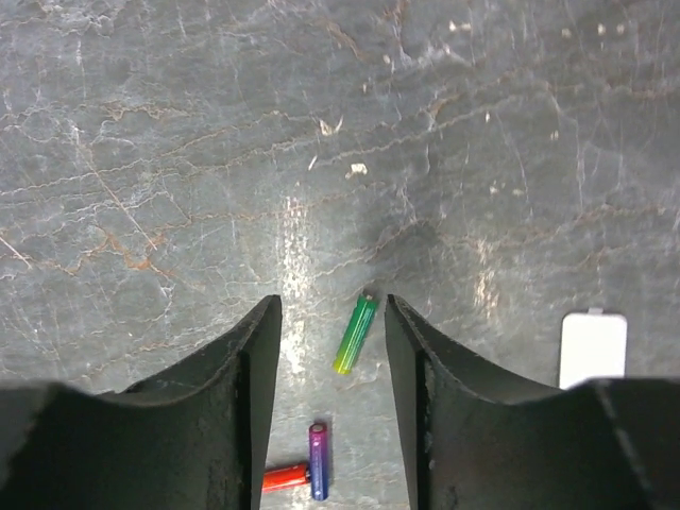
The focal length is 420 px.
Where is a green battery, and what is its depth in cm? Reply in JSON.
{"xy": [367, 303], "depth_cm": 21.1}
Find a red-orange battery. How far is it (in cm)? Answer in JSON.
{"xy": [293, 475], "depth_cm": 23.3}
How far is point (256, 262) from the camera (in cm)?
22.2
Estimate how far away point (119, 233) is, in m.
0.236
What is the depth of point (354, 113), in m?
0.199
